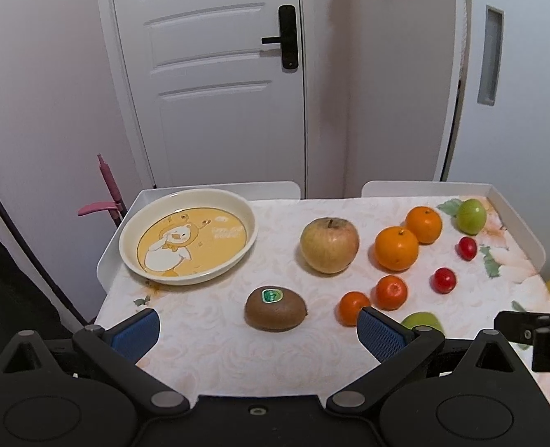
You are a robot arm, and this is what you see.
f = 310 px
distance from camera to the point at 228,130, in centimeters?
I'd estimate 132 centimeters.
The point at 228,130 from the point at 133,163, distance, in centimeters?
roughly 49 centimeters
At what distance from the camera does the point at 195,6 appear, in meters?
Roughly 0.97 meters from the viewpoint.
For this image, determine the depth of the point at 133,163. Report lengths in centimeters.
Its depth is about 136 centimeters.
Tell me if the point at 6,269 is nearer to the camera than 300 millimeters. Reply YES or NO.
NO
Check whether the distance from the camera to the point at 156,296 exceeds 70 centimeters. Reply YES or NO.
NO
